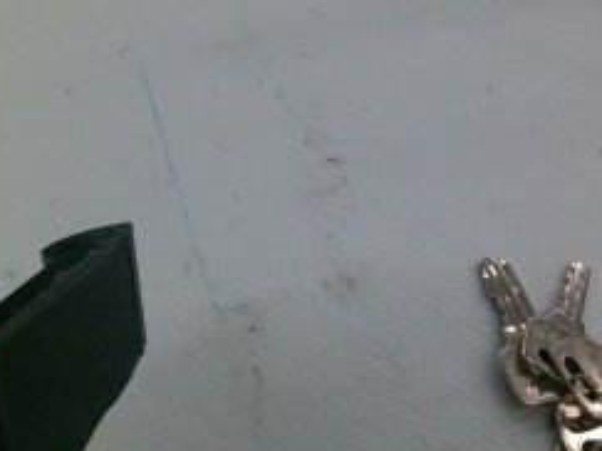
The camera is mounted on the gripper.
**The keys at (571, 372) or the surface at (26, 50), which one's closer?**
the keys at (571, 372)

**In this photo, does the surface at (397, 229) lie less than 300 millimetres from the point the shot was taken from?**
yes

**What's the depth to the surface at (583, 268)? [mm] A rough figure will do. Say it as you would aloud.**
one hundred eighty-five millimetres

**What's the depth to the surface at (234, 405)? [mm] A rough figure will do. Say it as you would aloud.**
one hundred sixty-three millimetres

